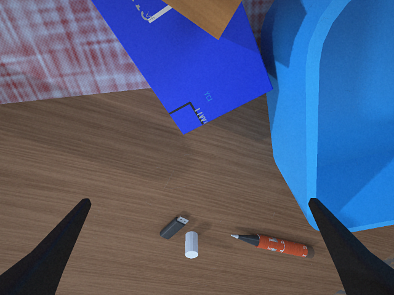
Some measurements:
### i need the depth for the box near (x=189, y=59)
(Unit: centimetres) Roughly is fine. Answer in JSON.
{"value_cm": 14}

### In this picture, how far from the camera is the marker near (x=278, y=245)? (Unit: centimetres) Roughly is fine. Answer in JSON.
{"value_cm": 30}

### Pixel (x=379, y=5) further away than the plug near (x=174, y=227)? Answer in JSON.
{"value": false}

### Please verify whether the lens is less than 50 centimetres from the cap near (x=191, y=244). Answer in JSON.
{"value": true}

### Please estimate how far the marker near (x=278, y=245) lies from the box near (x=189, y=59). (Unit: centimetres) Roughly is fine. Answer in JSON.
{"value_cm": 28}

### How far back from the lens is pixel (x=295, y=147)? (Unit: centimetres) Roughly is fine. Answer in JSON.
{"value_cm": 15}

